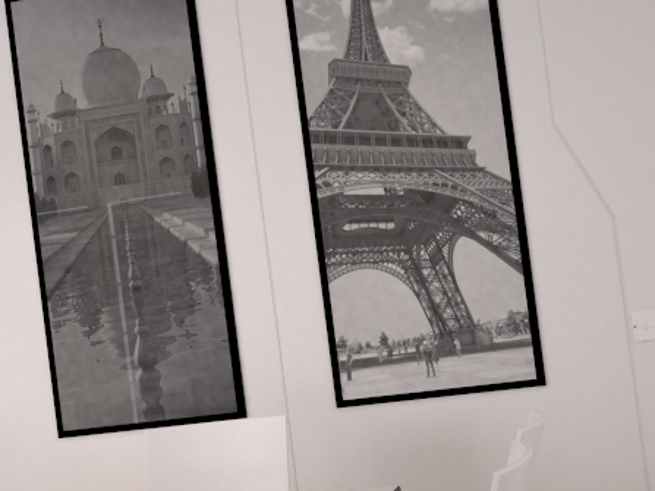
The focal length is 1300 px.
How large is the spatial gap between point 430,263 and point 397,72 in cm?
72

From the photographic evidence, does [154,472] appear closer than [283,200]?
Yes

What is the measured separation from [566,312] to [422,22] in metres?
1.19

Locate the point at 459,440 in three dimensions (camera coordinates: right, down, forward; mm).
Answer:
(490, 724, 4812)

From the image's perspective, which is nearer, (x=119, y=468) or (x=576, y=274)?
(x=576, y=274)

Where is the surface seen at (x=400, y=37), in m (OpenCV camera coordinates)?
(0.27, -0.77, 4.88)

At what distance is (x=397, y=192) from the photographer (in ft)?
16.0

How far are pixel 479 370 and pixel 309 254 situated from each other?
78 centimetres

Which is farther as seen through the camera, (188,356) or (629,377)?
(188,356)

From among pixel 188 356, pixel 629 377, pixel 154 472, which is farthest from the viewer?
pixel 188 356

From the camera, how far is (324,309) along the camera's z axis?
492 centimetres

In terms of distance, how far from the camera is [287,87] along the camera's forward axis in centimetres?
498

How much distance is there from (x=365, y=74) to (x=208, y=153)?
0.68 m

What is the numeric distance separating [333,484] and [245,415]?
1.41 ft

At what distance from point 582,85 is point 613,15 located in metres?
0.27

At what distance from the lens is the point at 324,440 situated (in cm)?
492

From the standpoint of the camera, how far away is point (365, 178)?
4893 mm

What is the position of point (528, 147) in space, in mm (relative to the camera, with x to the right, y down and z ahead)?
(733, -357, 4794)

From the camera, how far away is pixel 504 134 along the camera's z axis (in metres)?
4.79

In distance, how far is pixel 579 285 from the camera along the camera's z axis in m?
4.74

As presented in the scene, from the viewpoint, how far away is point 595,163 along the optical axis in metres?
4.74

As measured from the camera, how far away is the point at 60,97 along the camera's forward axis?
5153 millimetres

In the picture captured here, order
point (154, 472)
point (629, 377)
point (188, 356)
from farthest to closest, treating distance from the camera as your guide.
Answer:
point (188, 356) > point (629, 377) > point (154, 472)
